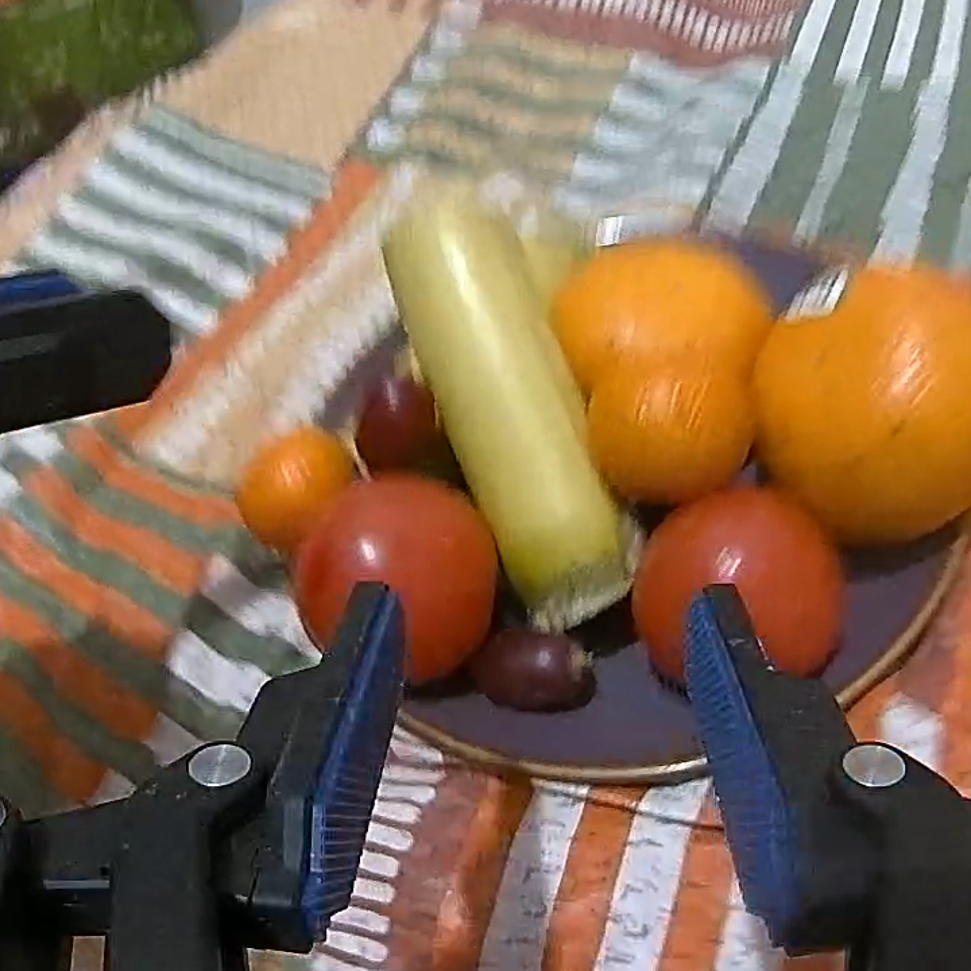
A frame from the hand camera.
- If this photo were placed immediately to the right of another photo, would the fruit plate near (633, 734) be closer to the join than to this photo's outer edge?
A: yes
B: no
- B
- Bucketing x into two bins where bin 0 is the right half, which does the part of the fruit plate near (633, 734) fall in, column 1 or column 0?
A: column 0
B: column 1
- A
